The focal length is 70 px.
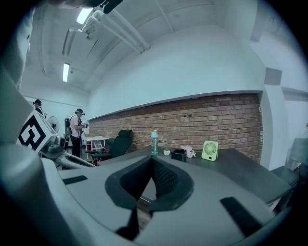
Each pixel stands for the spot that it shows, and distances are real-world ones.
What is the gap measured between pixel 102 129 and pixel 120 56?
8.129ft

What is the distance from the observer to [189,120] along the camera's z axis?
91.6 cm

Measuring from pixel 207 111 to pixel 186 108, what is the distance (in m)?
0.283

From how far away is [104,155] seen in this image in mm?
762

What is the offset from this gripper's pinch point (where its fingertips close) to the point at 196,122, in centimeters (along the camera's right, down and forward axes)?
(56.6, -3.5, 76.2)

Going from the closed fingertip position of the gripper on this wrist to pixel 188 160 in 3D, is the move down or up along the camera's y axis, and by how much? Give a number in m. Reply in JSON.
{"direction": "down", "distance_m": 0.294}

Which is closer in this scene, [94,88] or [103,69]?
[103,69]

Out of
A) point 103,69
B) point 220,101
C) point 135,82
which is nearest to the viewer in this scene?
point 220,101

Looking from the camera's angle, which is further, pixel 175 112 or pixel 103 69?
pixel 103 69

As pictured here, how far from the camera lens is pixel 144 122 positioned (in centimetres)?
128.8

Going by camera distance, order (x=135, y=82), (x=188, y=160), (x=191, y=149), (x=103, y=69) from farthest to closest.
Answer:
(x=103, y=69), (x=135, y=82), (x=191, y=149), (x=188, y=160)

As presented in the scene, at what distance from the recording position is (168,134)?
1.047m

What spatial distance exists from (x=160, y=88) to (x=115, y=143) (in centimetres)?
129.7

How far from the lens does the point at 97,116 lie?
86.77 inches

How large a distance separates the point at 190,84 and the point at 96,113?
2.925 metres

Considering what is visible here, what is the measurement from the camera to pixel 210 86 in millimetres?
685

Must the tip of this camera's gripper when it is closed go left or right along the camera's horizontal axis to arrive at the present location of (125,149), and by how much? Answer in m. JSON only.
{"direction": "left", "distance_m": 0.449}

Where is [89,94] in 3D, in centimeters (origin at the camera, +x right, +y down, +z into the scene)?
(-381.2, -161.5, 336.9)

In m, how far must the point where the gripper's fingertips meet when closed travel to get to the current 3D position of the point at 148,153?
0.776

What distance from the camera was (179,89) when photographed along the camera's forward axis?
2.885ft

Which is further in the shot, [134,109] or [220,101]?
[134,109]

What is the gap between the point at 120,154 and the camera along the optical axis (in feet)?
3.463

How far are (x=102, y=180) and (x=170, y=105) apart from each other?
1105 mm

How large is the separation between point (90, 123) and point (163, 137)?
3923 mm

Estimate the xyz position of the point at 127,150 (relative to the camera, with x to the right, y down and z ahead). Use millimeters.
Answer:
(-567, 620, 1456)

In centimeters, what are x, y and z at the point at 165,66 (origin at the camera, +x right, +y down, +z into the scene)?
(18.9, -88.5, 101.4)

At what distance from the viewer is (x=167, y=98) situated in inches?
37.66
